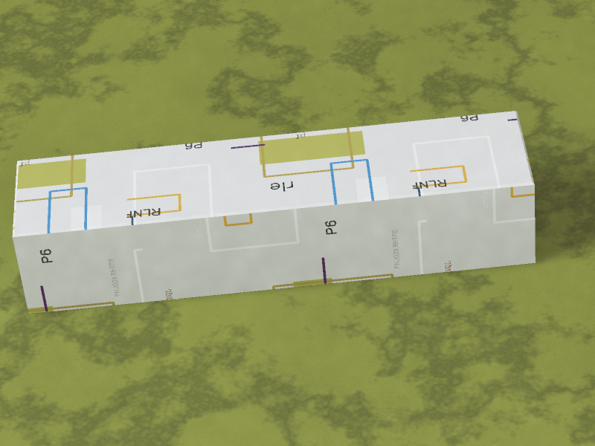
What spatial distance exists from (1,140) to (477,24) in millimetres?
211

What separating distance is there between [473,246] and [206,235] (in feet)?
0.326

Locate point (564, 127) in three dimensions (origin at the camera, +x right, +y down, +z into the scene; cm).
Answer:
(10.8, -3.9, 86.7)

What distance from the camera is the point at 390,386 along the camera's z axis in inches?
29.92

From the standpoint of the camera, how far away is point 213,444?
74.5 centimetres

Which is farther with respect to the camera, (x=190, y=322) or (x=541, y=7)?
(x=541, y=7)

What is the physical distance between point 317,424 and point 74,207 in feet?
0.406

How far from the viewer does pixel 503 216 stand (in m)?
0.788

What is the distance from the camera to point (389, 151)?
0.800 meters

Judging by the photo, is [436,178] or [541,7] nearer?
[436,178]

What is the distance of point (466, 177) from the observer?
785 millimetres

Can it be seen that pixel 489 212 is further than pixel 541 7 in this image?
No

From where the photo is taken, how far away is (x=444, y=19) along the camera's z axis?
3.058 ft

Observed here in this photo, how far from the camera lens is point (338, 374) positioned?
0.767m

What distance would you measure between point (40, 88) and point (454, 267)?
217 mm

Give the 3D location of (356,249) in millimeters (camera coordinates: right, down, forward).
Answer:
(22, 10, 794)

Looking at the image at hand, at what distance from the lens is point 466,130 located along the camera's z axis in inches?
31.73

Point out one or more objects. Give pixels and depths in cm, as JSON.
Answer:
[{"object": "box", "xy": [274, 212], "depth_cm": 78.0}]
